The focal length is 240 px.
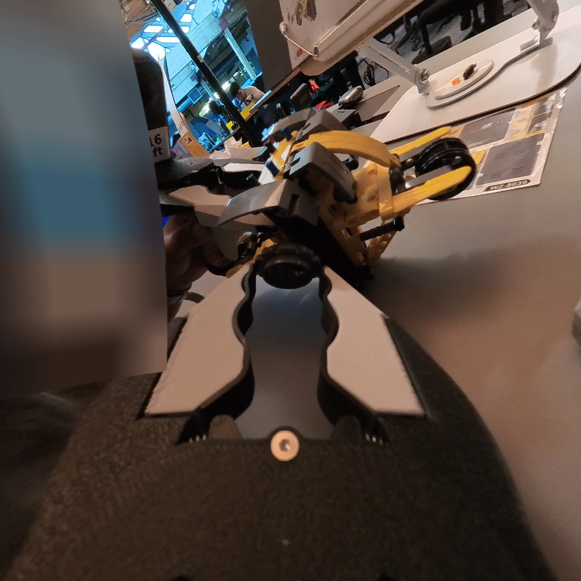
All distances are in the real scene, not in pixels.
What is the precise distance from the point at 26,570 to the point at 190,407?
0.033m

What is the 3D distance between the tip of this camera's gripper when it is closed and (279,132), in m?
0.115

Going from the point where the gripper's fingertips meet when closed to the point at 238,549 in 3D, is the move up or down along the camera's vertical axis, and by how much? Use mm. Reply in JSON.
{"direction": "down", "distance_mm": 56}

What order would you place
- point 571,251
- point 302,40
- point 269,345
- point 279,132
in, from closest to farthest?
point 571,251
point 279,132
point 269,345
point 302,40

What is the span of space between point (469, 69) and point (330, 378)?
16.79 inches

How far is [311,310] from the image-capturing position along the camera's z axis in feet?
0.786

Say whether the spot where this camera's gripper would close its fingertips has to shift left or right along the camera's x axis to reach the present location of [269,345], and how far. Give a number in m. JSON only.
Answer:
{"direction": "left", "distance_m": 0.021}

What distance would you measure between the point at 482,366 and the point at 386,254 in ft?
0.389

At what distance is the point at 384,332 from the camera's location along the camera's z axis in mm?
87

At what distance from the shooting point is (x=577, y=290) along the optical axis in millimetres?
126

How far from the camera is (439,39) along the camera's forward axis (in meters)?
2.408

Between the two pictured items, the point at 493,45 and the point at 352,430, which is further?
the point at 493,45

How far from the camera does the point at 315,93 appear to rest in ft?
8.741

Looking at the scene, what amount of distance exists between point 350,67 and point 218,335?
280.7 cm

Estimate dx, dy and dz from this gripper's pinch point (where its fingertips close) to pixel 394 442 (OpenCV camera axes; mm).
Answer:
(24, 50, -96)

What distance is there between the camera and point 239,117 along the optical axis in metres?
1.560

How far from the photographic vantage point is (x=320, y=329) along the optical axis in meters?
0.217

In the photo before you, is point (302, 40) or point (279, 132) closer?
point (279, 132)

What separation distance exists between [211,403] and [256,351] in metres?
0.190

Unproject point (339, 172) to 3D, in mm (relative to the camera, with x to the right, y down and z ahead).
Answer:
(28, -67, 139)

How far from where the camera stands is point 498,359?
129 mm

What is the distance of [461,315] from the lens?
153 millimetres

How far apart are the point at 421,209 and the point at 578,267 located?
12.1 cm

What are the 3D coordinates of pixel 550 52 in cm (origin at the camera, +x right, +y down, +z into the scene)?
(26.5, -24.2, 24.8)

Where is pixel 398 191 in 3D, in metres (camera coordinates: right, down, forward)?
(0.064, -0.058, 0.144)

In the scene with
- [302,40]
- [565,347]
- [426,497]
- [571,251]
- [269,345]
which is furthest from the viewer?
[302,40]

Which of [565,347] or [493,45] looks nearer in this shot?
[565,347]
